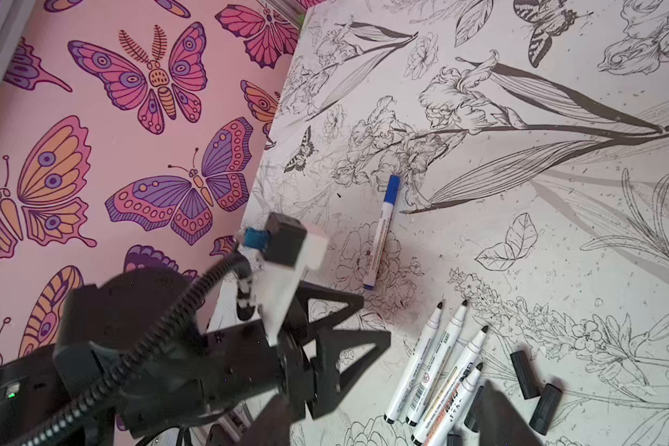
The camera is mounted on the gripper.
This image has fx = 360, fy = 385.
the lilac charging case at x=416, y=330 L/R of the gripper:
no lilac charging case in view
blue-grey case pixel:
blue-grey case not visible
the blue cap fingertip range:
37 cm
